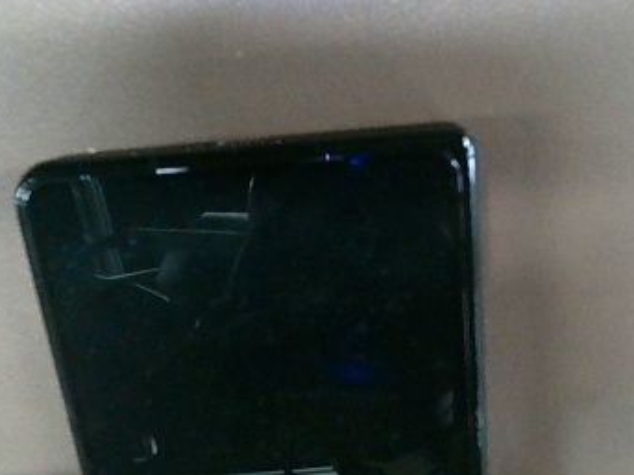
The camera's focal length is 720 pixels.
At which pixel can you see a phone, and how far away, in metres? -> (265, 376), 0.118 m
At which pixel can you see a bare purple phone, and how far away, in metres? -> The camera can't see the bare purple phone from here.
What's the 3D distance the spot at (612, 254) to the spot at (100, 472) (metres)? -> about 0.097 m
